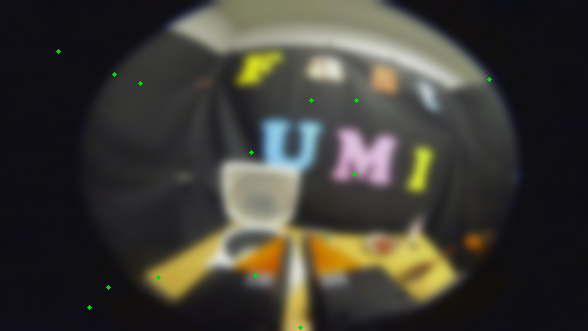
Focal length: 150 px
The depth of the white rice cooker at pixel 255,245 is 18.3 inches.
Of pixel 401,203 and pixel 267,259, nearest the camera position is pixel 267,259.
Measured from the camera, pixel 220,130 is 31.9 inches away.
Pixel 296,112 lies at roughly 29.9 inches from the camera.
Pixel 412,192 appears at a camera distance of 26.5 inches.
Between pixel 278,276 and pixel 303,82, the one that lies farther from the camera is pixel 303,82.
